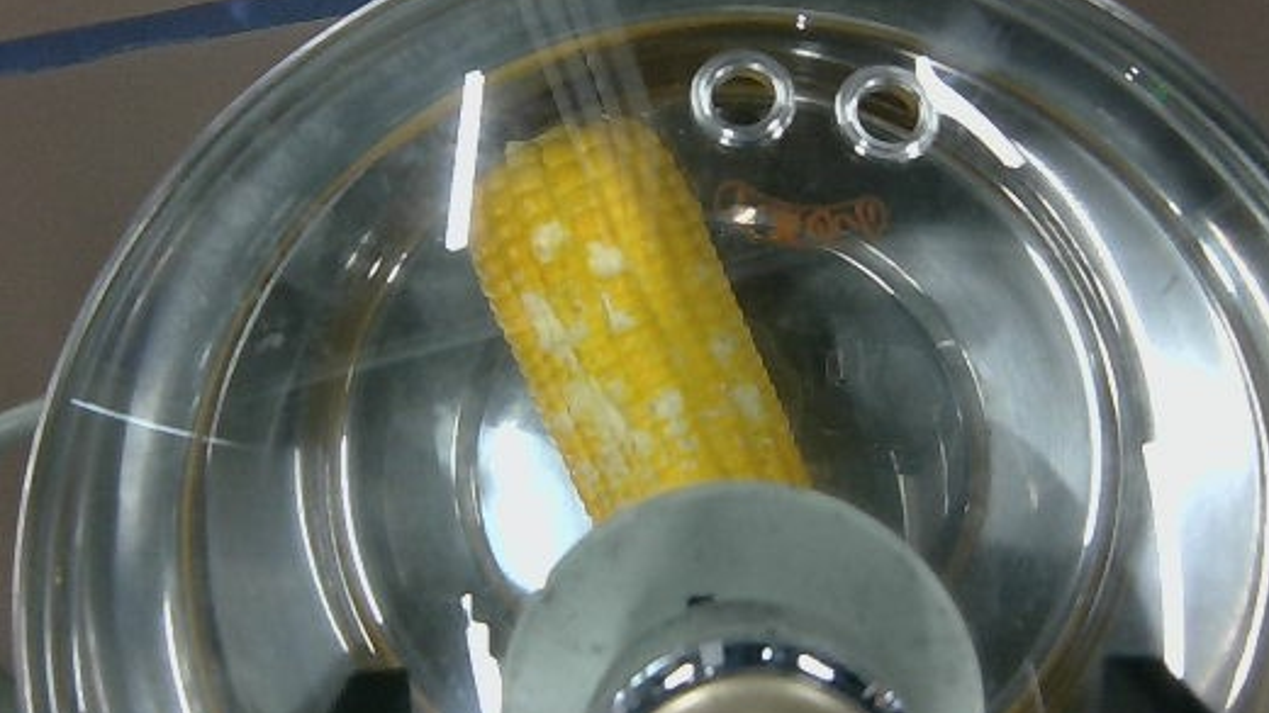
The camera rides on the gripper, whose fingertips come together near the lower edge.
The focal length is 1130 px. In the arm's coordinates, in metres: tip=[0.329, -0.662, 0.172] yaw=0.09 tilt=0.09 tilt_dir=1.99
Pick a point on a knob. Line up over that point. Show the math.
Knob: at (734, 672)
Spot straight below the gripper: (748, 687)
Error right in the picture ~ -0.003 m
Error up in the picture ~ 0.011 m
Picture right, in the arm's axes = (cos(yaw), sin(yaw)) = (cos(0.09), sin(0.09)) = (0.996, 0.090)
Picture up, in the arm's axes = (-sin(yaw), cos(yaw)) = (-0.090, 0.996)
Move = error right * picture right + error up * picture up = -0.003 * (0.996, 0.090) + 0.011 * (-0.090, 0.996) = (-0.004, 0.011) m
Target = tip + move = (0.329, -0.662) + (-0.004, 0.011) = (0.325, -0.651) m
Length of the move = sqrt((-0.004)**2 + 0.011**2) = 0.012 m
Lined up to begin with (within 0.02 m)? 0.012 < 0.02, so yes
